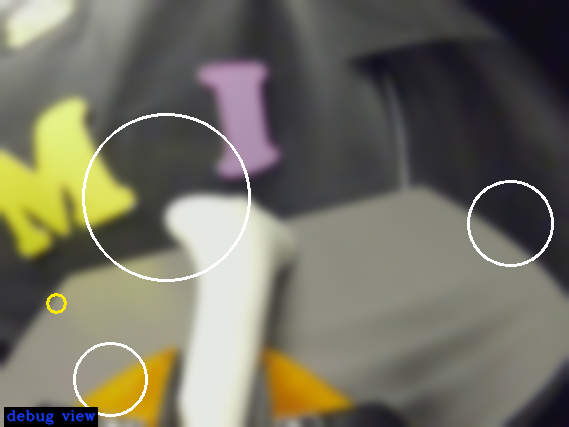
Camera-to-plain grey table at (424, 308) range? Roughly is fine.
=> About 139mm.
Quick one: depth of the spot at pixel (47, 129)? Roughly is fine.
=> About 362mm.
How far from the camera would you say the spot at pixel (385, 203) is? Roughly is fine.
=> About 293mm.
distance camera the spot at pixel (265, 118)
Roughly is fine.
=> About 509mm.
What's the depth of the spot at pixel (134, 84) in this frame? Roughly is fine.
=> About 401mm.
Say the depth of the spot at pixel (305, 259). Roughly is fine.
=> About 217mm.
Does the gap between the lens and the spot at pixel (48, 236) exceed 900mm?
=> No.
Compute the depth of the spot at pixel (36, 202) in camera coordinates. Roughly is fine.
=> About 401mm.
